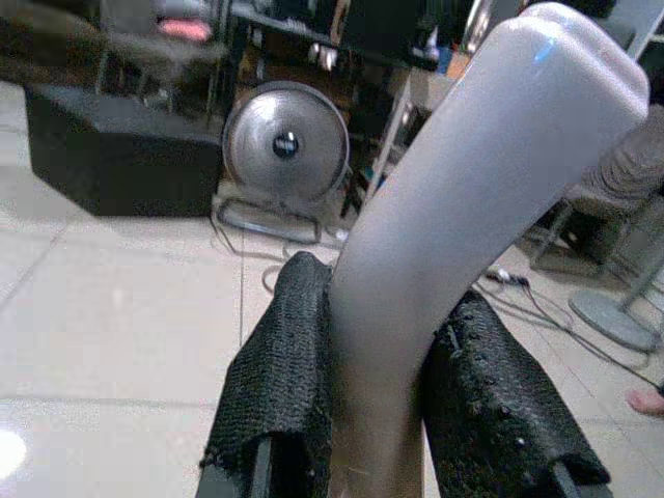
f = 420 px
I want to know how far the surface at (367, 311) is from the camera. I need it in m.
0.071 m
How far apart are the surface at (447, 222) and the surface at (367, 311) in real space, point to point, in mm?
20 mm
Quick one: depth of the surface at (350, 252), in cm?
7.6 cm
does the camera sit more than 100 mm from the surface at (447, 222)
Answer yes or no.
No
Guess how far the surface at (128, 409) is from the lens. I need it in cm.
78.1 cm
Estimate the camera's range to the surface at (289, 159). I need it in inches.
54.1 in
